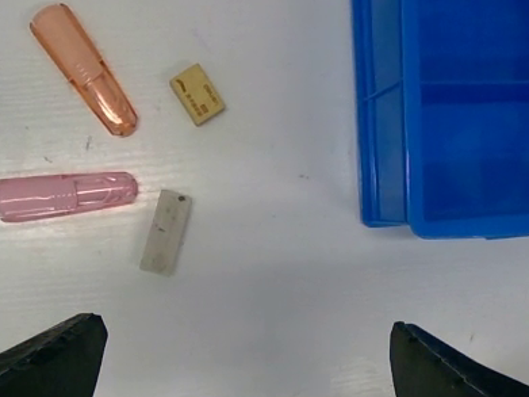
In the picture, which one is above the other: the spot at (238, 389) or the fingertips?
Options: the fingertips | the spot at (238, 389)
the fingertips
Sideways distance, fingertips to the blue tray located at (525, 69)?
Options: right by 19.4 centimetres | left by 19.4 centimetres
right by 19.4 centimetres
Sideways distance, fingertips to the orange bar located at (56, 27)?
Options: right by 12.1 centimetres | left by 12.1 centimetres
left by 12.1 centimetres
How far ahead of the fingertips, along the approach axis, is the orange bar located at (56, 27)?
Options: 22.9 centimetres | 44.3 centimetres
22.9 centimetres
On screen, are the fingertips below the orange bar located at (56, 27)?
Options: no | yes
yes
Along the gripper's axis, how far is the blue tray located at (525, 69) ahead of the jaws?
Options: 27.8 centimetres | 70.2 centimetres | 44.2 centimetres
27.8 centimetres
